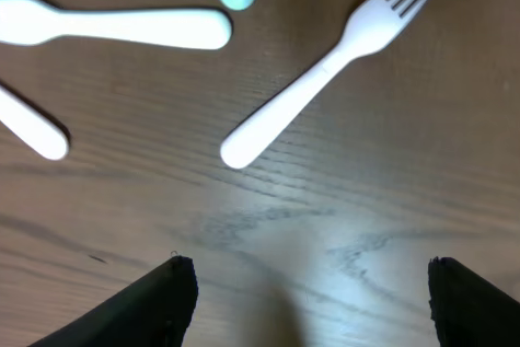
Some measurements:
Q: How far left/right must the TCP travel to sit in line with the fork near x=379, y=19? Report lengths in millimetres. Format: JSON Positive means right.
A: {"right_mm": 41}
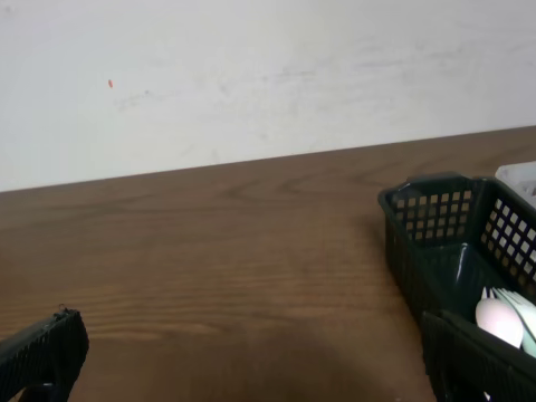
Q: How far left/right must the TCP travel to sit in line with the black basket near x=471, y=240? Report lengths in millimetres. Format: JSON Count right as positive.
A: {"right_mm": 250}
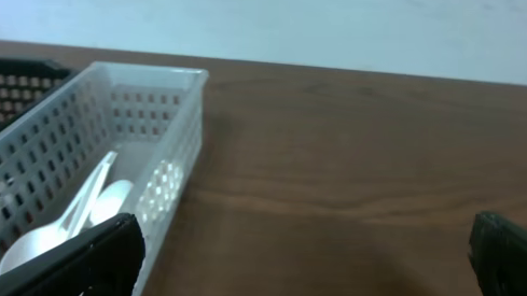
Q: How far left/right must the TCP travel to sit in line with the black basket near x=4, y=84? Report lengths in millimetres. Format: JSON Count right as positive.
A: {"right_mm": -302}
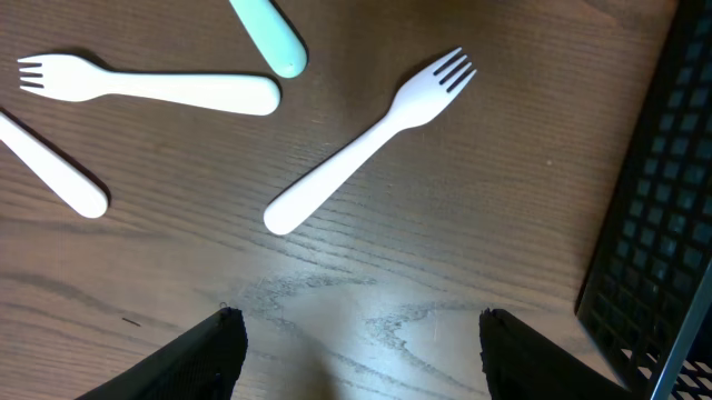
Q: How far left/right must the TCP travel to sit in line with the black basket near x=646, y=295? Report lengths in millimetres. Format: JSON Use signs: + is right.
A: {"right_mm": 149}
